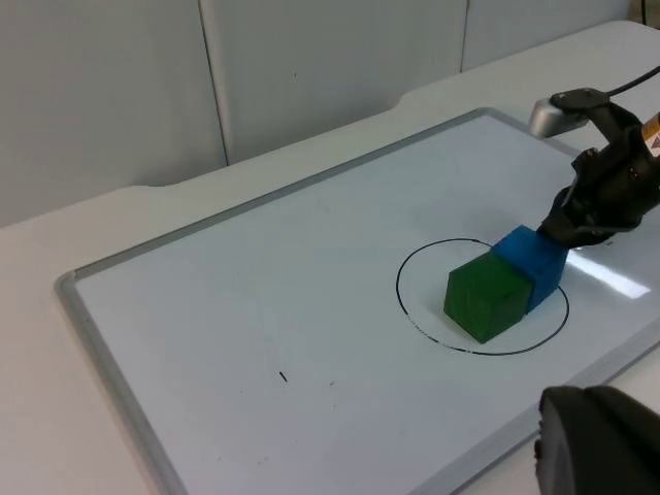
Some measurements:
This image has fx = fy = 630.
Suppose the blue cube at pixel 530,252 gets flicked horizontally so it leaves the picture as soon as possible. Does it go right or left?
Right.
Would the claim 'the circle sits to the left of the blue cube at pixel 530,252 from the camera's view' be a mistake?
No.
